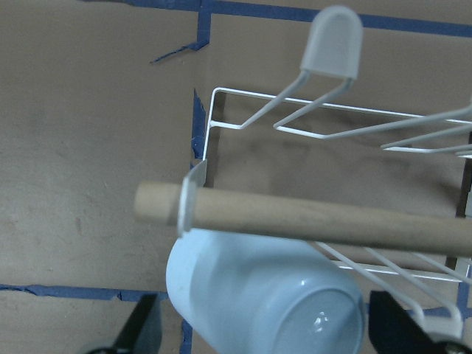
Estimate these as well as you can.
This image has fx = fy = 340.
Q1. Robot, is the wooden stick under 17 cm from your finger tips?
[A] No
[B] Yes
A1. [B]

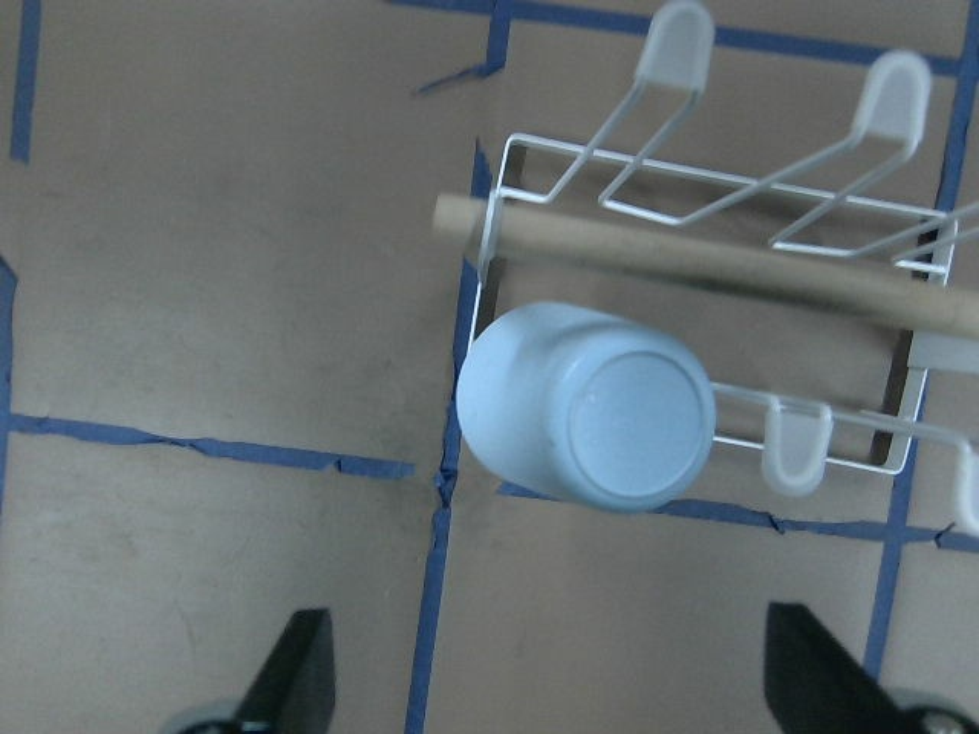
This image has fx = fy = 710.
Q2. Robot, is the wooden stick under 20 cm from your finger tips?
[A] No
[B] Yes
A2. [B]

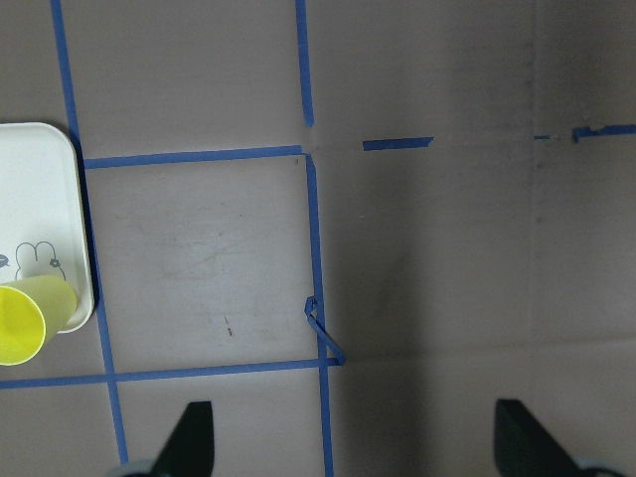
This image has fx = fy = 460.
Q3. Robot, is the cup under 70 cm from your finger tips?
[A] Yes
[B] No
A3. [A]

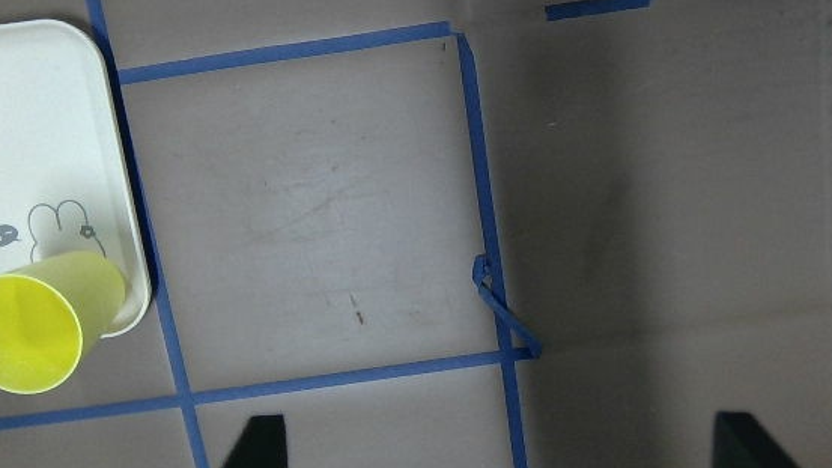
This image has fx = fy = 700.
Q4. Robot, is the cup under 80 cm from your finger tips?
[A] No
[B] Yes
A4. [B]

